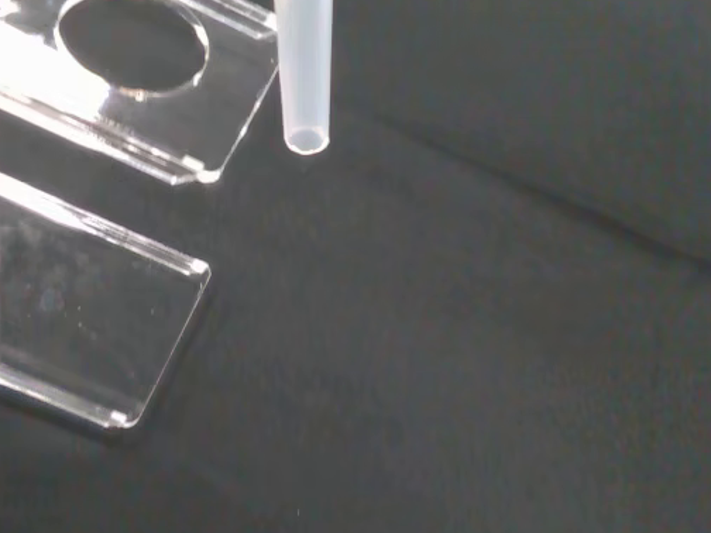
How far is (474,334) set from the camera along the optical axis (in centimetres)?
48.6

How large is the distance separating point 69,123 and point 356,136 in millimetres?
299

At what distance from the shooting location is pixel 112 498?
0.377 m

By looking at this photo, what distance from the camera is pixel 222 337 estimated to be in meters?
0.433

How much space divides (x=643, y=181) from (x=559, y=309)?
0.144 metres

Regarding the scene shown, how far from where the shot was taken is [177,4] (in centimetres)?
27.6

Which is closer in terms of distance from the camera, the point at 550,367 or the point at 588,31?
the point at 550,367

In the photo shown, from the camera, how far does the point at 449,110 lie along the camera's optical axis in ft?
1.886

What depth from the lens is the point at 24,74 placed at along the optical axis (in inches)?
9.96

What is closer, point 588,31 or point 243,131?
point 243,131

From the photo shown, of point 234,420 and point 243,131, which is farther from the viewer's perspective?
point 234,420

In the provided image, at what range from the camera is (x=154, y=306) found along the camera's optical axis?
42.8 cm

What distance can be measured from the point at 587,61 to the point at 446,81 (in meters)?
0.131

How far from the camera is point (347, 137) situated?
20.96 inches

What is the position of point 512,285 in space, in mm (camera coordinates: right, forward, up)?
(93, 514, -11)

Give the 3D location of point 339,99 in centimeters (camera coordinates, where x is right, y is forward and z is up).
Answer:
(-1.0, 54.7, 10.7)

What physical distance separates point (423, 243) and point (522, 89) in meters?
0.170
